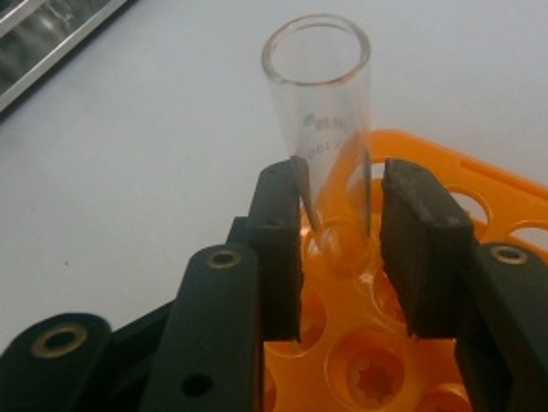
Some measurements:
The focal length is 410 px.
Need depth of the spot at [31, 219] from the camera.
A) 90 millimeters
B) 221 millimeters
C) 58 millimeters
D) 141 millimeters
B)
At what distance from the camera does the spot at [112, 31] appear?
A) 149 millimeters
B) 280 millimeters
B)
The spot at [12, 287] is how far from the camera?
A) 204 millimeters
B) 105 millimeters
A)
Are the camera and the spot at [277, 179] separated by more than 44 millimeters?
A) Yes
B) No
A)
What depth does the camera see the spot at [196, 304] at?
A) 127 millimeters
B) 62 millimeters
B)
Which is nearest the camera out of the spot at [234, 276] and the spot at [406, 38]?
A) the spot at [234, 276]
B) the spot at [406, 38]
A)
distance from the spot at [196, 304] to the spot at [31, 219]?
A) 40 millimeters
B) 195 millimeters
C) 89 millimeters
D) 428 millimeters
B)
